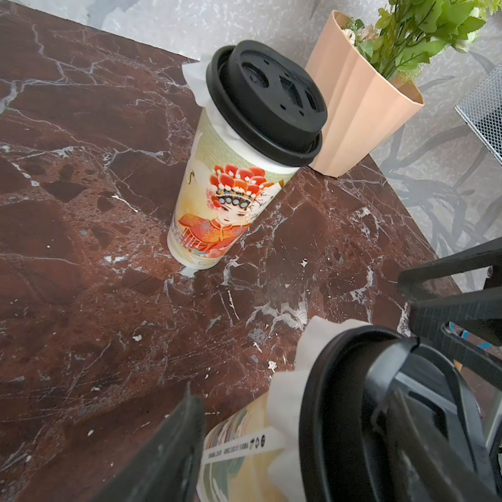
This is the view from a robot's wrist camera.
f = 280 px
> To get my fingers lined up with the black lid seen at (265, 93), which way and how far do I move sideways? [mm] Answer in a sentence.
Taken left-right from the claw, the black lid seen at (265, 93) is located 16 mm left.
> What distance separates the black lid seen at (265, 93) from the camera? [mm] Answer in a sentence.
From where the picture was taken, the black lid seen at (265, 93) is about 170 mm away.
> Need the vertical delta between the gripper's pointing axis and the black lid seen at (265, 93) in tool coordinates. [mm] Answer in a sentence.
The gripper's vertical error to the black lid seen at (265, 93), expressed in its own frame, is 90 mm up.
